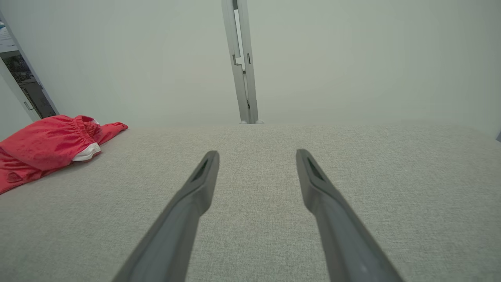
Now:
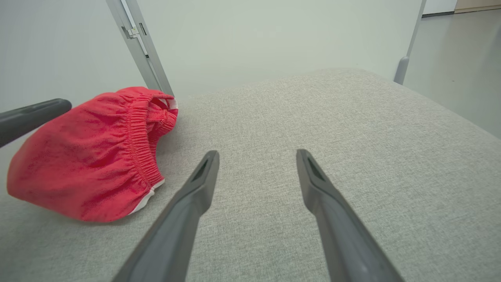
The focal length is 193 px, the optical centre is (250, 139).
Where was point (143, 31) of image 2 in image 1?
[248, 60]
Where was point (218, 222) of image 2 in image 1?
hidden
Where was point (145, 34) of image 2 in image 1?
[249, 63]
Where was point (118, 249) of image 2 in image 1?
[250, 257]
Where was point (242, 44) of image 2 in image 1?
[334, 80]
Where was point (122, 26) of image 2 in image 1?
[233, 54]
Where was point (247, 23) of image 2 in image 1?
[343, 62]
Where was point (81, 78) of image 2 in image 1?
[189, 91]
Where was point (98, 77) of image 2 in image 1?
[202, 92]
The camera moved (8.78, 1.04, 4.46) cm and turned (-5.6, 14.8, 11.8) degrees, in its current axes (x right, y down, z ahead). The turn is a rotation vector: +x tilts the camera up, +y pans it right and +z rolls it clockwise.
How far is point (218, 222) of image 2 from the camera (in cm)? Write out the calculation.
Match in image 1: hidden, so can't triangulate
Estimated depth ≈ 17.6 cm
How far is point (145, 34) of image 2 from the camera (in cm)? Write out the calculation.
Match in image 1: (249, 63)
Lens distortion: small
With the camera's turn undone = (249, 63) rotated by (5.6, -14.8, -11.8) degrees = (178, 43)
Parallax in x = 178 - 145 = 33 px
Pixels from centre = 178 - 250 = -72 px
Depth = (focal length × move right - pixels from centre × move ahead) / parallax = (193 × 8.78 - (-72) × 4.46) / 33 = (1694.54 - (-321.12)) / 33 = 2015.66 / 33 = 61.1 cm
